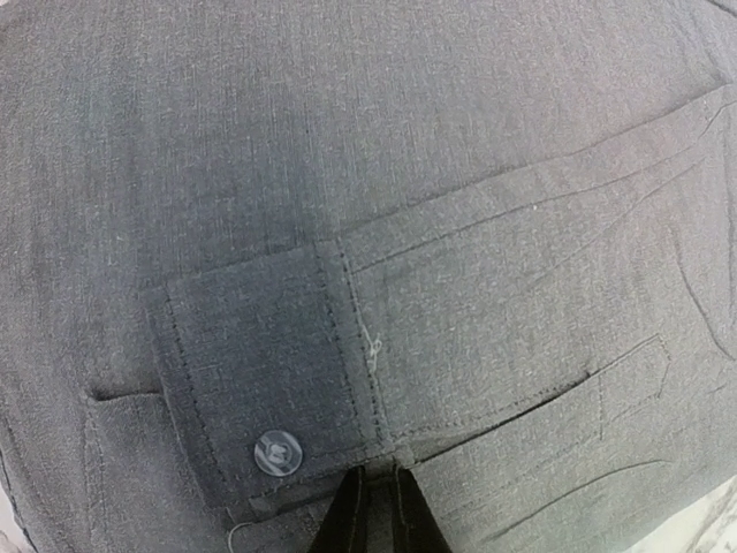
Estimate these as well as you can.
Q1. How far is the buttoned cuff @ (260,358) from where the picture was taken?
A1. Close to 0.090m.

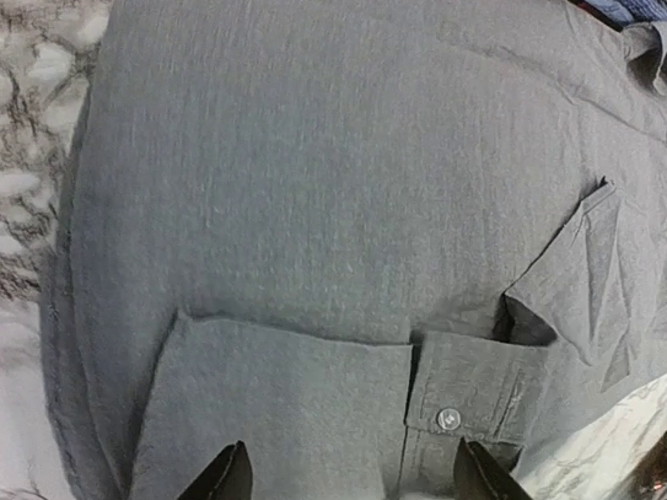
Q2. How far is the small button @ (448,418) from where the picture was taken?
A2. Close to 0.200m.

